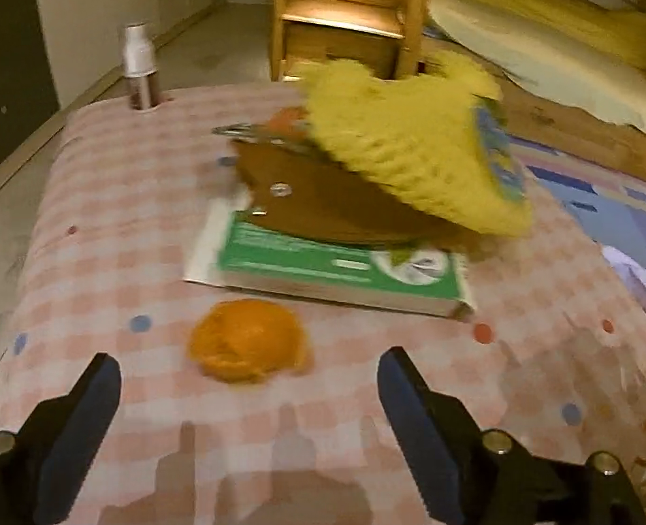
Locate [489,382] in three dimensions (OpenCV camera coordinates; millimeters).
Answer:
(95, 65, 214)

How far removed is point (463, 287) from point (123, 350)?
0.19 metres

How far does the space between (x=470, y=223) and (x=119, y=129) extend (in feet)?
1.03

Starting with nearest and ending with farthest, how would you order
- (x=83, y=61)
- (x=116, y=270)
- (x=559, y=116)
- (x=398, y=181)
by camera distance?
(x=398, y=181) < (x=116, y=270) < (x=83, y=61) < (x=559, y=116)

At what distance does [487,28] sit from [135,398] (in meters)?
1.39

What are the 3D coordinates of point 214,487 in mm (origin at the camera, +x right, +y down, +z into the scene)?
(-43, 98, 159)

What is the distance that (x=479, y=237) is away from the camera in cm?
29.6

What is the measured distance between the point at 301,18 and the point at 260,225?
123.4 centimetres

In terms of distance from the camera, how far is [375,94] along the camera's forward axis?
219mm

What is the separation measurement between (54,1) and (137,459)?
4.219ft

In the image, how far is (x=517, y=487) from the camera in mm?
64

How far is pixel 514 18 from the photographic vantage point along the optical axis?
1455mm

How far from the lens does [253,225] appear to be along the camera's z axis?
9.23 inches

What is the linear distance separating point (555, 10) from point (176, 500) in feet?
8.65

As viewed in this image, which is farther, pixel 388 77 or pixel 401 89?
pixel 388 77

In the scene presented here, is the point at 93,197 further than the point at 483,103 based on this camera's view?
Yes

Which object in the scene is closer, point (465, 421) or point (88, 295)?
point (465, 421)

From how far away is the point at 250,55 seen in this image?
162.8 centimetres

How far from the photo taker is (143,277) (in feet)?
0.76

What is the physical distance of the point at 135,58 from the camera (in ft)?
1.09

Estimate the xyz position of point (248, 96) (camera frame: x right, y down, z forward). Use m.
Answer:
(-0.074, -0.175, 0.412)

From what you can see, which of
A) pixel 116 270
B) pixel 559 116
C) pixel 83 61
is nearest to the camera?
pixel 116 270

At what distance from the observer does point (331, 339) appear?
0.726 feet
